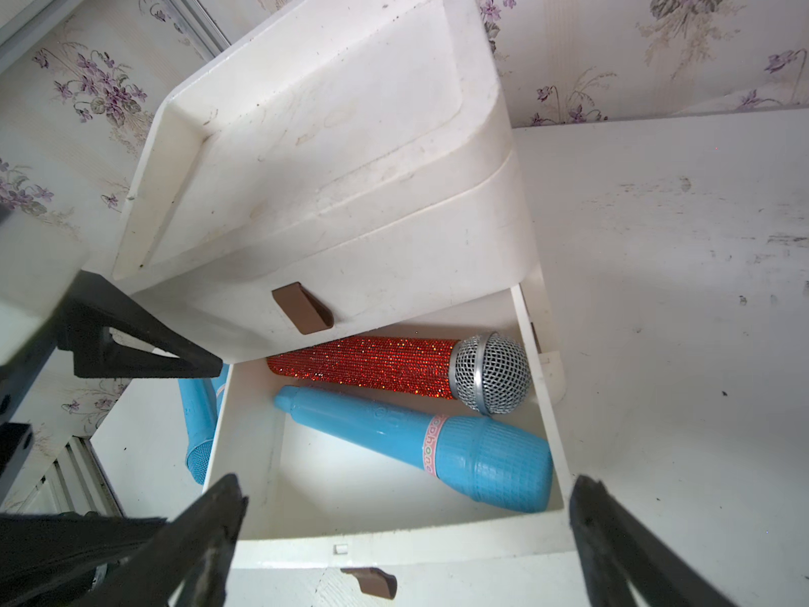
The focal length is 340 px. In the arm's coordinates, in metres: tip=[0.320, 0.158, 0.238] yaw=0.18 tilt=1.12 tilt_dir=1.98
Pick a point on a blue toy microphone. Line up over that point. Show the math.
Blue toy microphone: at (493, 462)
Spot straight below the gripper: (482, 521)
Error right in the image: about 0.002 m
Error up in the image: about 0.029 m
Image right, in the arm's axes = (cos(yaw), sin(yaw)) = (cos(0.18), sin(0.18)) = (0.984, 0.179)
Image up, in the arm's axes = (-sin(yaw), cos(yaw)) = (-0.179, 0.984)
Move = error right * image right + error up * image up = 0.002 * (0.984, 0.179) + 0.029 * (-0.179, 0.984) = (-0.003, 0.029) m
Goal = tip + move = (0.320, 0.158) + (-0.003, 0.029) = (0.317, 0.187) m
Distance to move = sqrt((-0.003)^2 + 0.029^2) = 0.029 m
Lined up to begin with (within 0.02 m)? 0.029 >= 0.02, so no
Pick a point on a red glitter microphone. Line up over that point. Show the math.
Red glitter microphone: at (476, 370)
Spot straight below the gripper: (482, 521)
Error right in the image: about 0.004 m
Error up in the image: about 0.076 m
Image right, in the arm's axes = (cos(yaw), sin(yaw)) = (cos(0.18), sin(0.18)) = (0.984, 0.179)
Image up, in the arm's axes = (-sin(yaw), cos(yaw)) = (-0.179, 0.984)
Move = error right * image right + error up * image up = 0.004 * (0.984, 0.179) + 0.076 * (-0.179, 0.984) = (-0.010, 0.075) m
Goal = tip + move = (0.320, 0.158) + (-0.010, 0.075) = (0.310, 0.233) m
Distance to move = sqrt((-0.010)^2 + 0.075^2) = 0.076 m
Lined up to begin with (within 0.02 m)? 0.076 >= 0.02, so no
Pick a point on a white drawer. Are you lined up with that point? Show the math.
White drawer: at (297, 485)
Spot straight below the gripper: (482, 521)
Error right in the image: about -0.165 m
Error up in the image: about 0.031 m
Image right, in the arm's axes = (cos(yaw), sin(yaw)) = (cos(0.18), sin(0.18)) = (0.984, 0.179)
Image up, in the arm's axes = (-sin(yaw), cos(yaw)) = (-0.179, 0.984)
Move = error right * image right + error up * image up = -0.165 * (0.984, 0.179) + 0.031 * (-0.179, 0.984) = (-0.168, 0.001) m
Goal = tip + move = (0.320, 0.158) + (-0.168, 0.001) = (0.152, 0.159) m
Distance to move = sqrt((-0.168)^2 + 0.001^2) = 0.168 m
Lined up (within 0.02 m)? 0.168 >= 0.02, so no
